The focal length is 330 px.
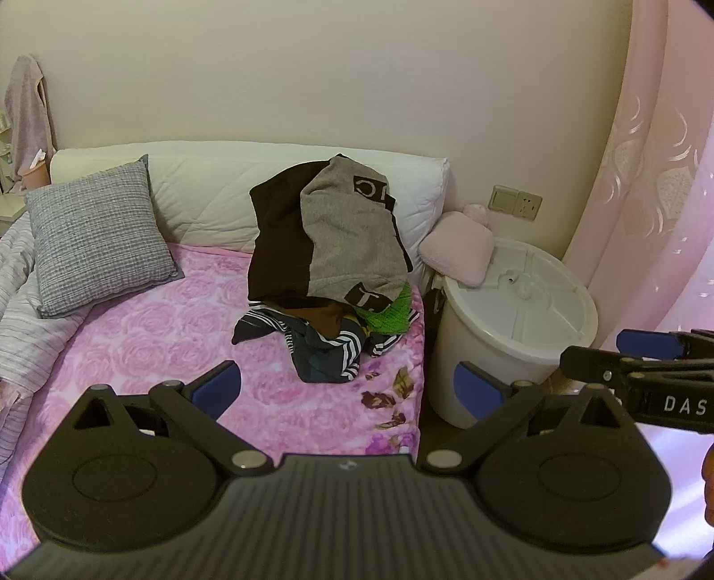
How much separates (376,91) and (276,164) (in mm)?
326

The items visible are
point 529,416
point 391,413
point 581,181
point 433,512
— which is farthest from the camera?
point 581,181

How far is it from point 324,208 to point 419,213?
264 millimetres

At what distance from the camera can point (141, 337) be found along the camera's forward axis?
668 millimetres

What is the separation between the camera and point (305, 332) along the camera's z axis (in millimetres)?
620

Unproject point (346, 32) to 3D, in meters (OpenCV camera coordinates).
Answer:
(-0.011, -0.637, 0.671)

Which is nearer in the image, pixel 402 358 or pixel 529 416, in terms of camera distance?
pixel 529 416

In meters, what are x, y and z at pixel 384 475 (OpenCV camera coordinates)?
(0.007, 0.036, 0.056)

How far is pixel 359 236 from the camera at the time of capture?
66.4 centimetres

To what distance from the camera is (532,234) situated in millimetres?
933

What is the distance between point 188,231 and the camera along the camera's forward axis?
0.886 metres

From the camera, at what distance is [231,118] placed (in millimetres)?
852

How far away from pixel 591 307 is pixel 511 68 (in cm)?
67.9

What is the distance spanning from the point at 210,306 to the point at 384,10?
0.855m

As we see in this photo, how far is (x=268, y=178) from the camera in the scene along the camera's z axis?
808mm

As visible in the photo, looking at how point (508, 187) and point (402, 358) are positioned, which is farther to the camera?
point (508, 187)

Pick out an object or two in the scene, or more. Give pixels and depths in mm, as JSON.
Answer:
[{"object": "bed", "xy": [147, 321], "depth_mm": 704}, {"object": "dark striped garment", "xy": [321, 348], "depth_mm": 613}, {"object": "white bolster", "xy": [214, 188], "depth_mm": 826}, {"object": "green knit", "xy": [392, 322], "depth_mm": 661}, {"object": "white bucket", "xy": [500, 357], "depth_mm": 735}]

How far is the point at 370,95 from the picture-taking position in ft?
2.534
